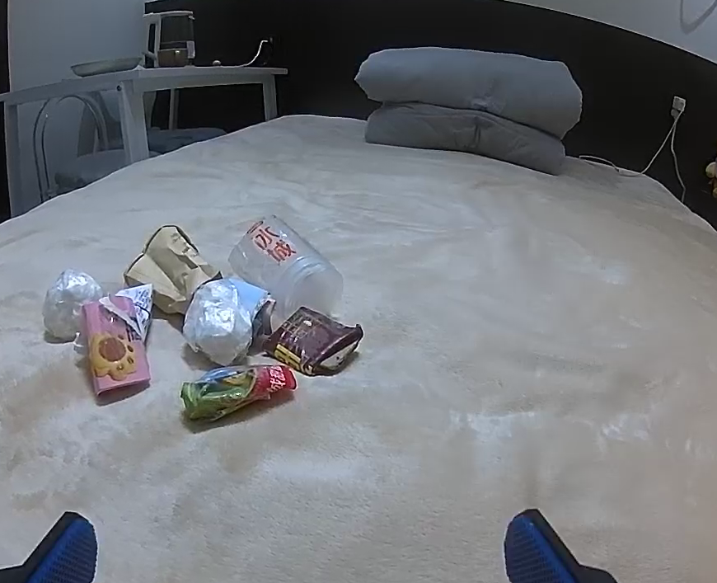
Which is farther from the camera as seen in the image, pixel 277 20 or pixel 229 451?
pixel 277 20

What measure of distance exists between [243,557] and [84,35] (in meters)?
2.130

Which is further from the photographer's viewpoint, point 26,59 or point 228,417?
point 26,59

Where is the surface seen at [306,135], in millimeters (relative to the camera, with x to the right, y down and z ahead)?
(-146, -481, 1499)

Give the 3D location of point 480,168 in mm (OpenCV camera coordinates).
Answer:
(311, -315, 1234)

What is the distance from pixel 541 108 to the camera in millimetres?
1384

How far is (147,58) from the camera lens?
5.586 feet

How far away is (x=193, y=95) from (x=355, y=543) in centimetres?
223.3

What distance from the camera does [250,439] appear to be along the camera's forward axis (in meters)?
0.277

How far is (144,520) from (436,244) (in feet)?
1.487

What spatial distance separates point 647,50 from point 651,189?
0.649 meters

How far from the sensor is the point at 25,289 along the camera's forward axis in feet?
1.400

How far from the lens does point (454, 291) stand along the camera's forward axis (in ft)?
1.598

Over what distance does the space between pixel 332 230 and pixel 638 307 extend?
0.380 metres

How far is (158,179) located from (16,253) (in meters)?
0.401

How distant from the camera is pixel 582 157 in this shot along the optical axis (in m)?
1.790

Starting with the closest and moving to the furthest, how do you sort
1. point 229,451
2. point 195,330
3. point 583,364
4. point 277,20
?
point 229,451 < point 195,330 < point 583,364 < point 277,20

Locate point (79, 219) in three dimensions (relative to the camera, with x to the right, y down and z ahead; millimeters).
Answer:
(-403, -120, 662)

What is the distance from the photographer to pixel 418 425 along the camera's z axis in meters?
0.305

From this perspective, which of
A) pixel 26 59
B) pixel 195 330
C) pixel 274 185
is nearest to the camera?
pixel 195 330

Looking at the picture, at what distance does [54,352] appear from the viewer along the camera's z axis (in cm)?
32.8

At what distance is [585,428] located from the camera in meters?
0.317

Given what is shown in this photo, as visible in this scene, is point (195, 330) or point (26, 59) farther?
point (26, 59)
